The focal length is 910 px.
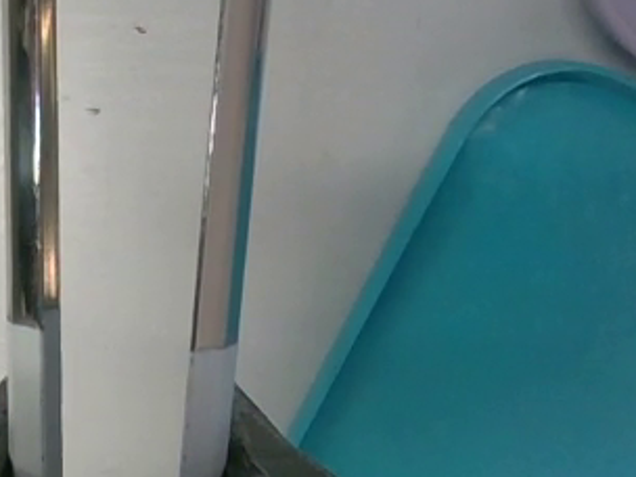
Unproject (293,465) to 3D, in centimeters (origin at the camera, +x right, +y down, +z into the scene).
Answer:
(-0.3, 2.5, 10.2)

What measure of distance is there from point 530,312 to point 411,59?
0.066m

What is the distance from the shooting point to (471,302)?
0.735ft

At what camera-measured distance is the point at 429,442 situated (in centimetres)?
23.3

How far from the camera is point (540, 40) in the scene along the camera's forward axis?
210 mm

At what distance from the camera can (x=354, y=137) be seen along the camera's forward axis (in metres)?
0.211

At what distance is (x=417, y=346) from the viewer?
0.226m

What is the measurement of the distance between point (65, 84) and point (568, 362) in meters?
0.136

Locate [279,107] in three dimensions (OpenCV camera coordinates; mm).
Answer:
(-10, -29, 207)

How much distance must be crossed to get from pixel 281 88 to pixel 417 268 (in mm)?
53

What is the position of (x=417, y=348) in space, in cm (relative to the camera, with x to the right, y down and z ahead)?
(2.3, 2.7, 22.6)

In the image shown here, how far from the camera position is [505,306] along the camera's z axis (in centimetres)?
22.5

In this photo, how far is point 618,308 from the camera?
22.9 centimetres

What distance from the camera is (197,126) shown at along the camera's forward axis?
205mm

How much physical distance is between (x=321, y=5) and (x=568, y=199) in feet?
0.232

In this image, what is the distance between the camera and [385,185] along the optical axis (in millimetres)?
215
